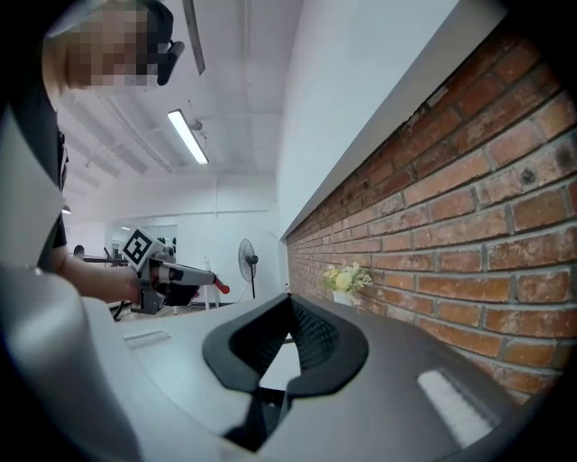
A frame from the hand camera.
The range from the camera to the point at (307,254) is four feet.
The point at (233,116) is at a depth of five feet.
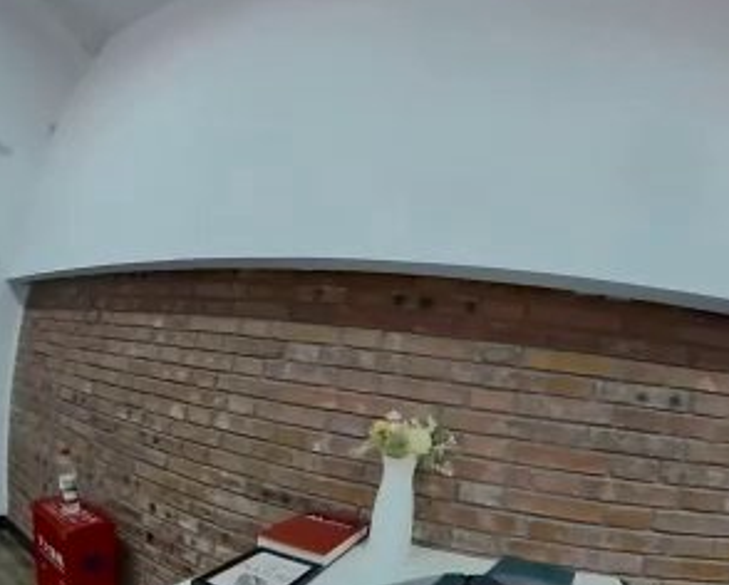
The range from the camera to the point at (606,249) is two feet.
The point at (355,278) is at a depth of four feet.
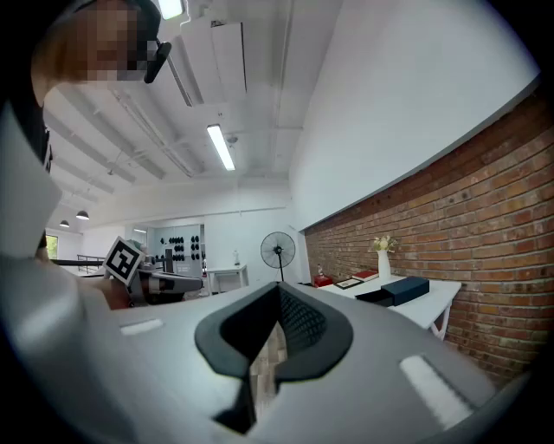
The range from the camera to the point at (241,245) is ten feet.
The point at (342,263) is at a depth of five feet.
